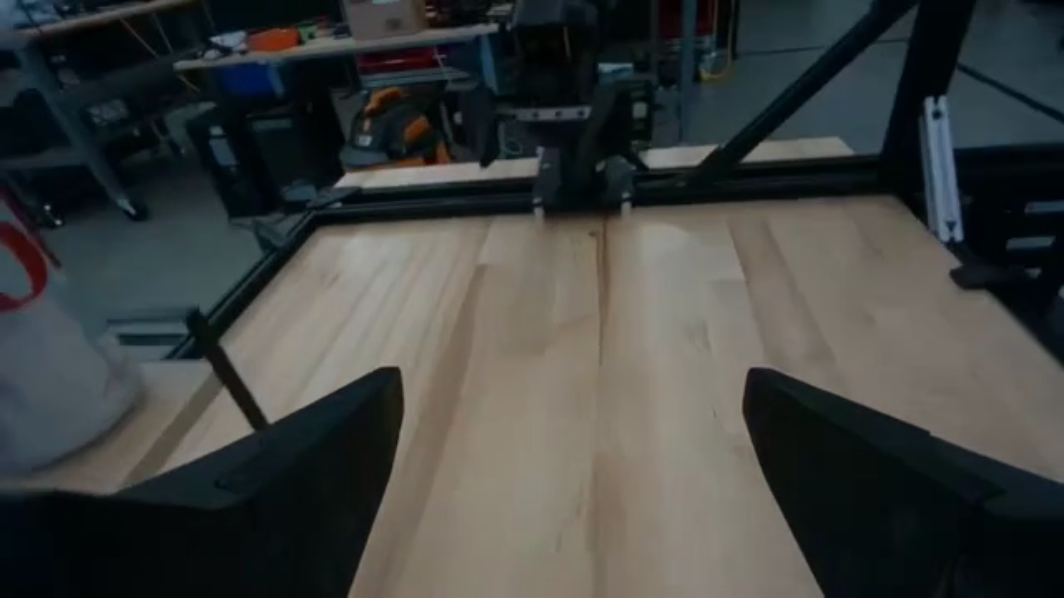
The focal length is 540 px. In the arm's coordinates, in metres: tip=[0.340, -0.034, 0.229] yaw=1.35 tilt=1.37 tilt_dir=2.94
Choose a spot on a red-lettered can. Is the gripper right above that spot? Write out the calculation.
Red-lettered can: pixel (68, 372)
Spot straight below the gripper: below the image
Error right in the image ≈ -0.206 m
Error up in the image ≈ 0.087 m
Image right, in the arm's axes = (cos(yaw), sin(yaw)) = (cos(1.35), sin(1.35)) = (0.219, 0.976)
Image up, in the arm's axes = (-sin(yaw), cos(yaw)) = (-0.976, 0.219)
Move = error right · image right + error up · image up = -0.206 · (0.219, 0.976) + 0.087 · (-0.976, 0.219) = (-0.130, -0.182) m
Target = tip + move = (0.340, -0.034) + (-0.130, -0.182) = (0.210, -0.216) m
Distance to move = √((-0.130)² + (-0.182)²) = 0.224 m
Lined up (within 0.02 m)? 0.224 ≥ 0.02, so no
